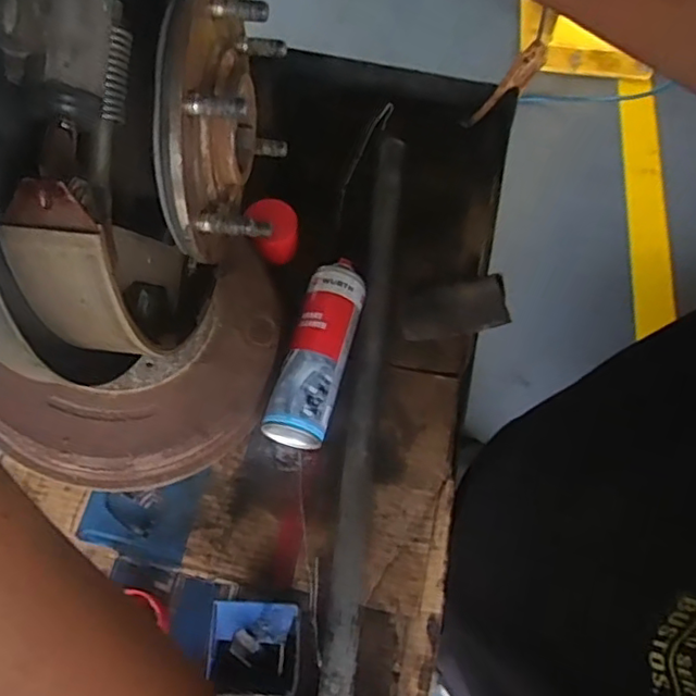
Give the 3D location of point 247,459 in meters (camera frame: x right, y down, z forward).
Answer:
(-0.108, 0.120, 0.705)

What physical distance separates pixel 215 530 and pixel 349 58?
2.111ft

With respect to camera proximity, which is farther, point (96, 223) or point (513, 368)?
point (513, 368)

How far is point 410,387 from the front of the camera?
74.8 centimetres

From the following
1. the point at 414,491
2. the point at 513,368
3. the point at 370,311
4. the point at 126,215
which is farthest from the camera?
the point at 513,368

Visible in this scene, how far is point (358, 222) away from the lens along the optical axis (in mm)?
820

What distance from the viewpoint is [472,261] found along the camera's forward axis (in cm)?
82.4

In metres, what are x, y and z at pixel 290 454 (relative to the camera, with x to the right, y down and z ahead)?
(-0.062, 0.114, 0.706)

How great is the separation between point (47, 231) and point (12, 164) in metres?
0.036

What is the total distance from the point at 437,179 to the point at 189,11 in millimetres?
537

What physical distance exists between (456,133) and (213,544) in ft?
2.041

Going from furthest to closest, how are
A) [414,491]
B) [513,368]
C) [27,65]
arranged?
[513,368] → [414,491] → [27,65]

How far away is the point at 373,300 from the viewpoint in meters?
0.779

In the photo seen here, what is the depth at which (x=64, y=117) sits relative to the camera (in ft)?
0.977

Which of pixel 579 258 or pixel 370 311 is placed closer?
pixel 370 311

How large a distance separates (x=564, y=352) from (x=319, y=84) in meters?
1.056

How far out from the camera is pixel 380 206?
82.6 cm

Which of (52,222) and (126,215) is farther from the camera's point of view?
(126,215)

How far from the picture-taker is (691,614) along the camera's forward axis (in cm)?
25.6

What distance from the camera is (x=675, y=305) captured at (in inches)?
76.81

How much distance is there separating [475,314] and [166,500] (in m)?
0.387

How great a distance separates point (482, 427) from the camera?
1.593 m

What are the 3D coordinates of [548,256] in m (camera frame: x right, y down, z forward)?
(0.529, -0.242, 1.727)
